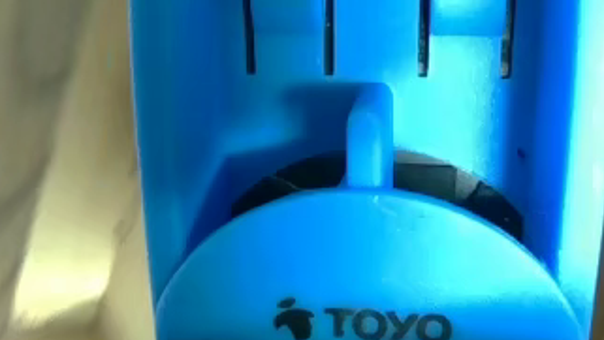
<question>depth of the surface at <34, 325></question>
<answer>30.4 cm</answer>
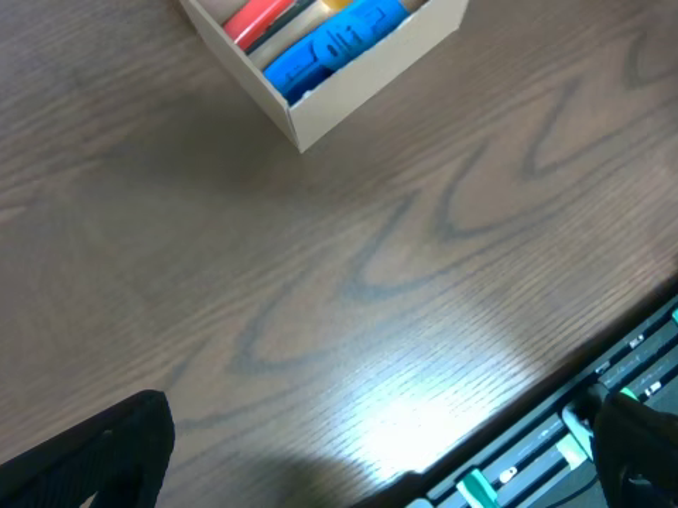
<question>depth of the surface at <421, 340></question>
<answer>39.2 cm</answer>
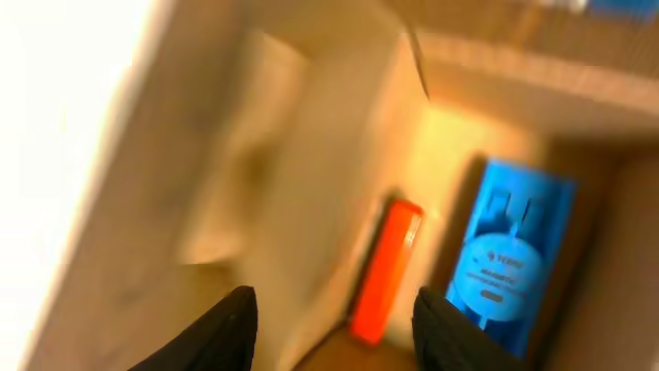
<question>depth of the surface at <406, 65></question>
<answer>17.0 cm</answer>
